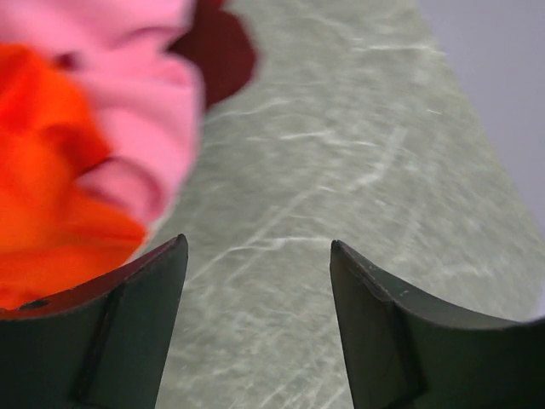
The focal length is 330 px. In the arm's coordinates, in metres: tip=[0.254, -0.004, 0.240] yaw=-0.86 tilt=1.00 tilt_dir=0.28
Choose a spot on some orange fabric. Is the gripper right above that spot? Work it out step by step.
Orange fabric: pixel (63, 238)
Going straight down, the gripper lands at: (146, 219)
Gap right in the picture: about -0.074 m
Gap up in the picture: about 0.003 m
Picture right, in the arm's axes = (cos(yaw), sin(yaw)) = (cos(-0.86), sin(-0.86)) = (0.652, -0.758)
Picture up, in the arm's axes = (-sin(yaw), cos(yaw)) = (0.758, 0.652)
Move = gap right * picture right + gap up * picture up = -0.074 * (0.652, -0.758) + 0.003 * (0.758, 0.652) = (-0.046, 0.058) m
New position = tip + move = (0.254, -0.004) + (-0.046, 0.058) = (0.208, 0.054) m
Length of the move = sqrt((-0.046)^2 + 0.058^2) = 0.074 m
Lined up (within 0.02 m)? 0.074 >= 0.02, so no
